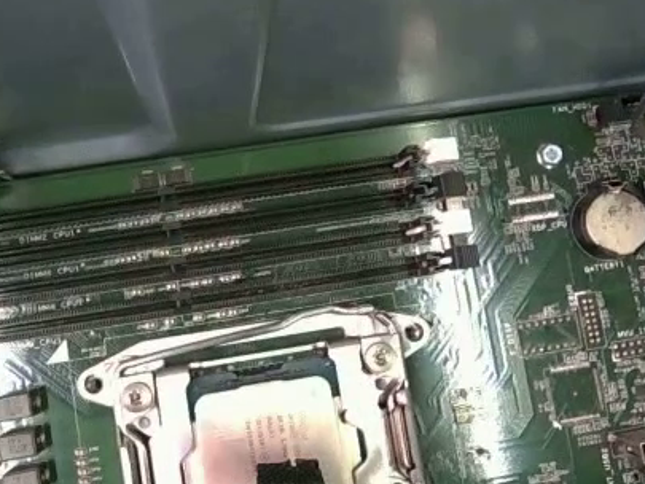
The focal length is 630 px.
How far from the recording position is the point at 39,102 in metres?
0.138

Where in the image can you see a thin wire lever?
[250,331]

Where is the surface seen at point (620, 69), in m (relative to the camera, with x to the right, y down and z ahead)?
(0.085, -0.049, 0.190)

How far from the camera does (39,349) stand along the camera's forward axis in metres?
0.173

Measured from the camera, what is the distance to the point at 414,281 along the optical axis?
193mm

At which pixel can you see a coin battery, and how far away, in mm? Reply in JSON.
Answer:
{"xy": [612, 222], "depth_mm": 198}

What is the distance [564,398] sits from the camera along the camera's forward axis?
19.6 centimetres

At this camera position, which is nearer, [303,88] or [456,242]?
[303,88]

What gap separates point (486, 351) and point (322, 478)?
66 millimetres

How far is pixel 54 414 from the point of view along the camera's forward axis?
17.2 cm

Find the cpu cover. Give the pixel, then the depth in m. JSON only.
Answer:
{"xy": [148, 413], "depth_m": 0.172}

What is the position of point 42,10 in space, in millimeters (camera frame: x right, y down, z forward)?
(-46, -38, 99)

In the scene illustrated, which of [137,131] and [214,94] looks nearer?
[214,94]

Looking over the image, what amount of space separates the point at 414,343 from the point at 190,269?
2.73 inches

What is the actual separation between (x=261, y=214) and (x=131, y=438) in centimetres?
7.3

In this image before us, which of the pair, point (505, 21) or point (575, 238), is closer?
point (505, 21)

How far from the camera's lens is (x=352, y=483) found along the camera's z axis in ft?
0.581

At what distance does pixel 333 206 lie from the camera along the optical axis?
0.189 meters

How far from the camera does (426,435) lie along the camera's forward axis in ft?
0.618

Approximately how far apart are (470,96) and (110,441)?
14.4cm
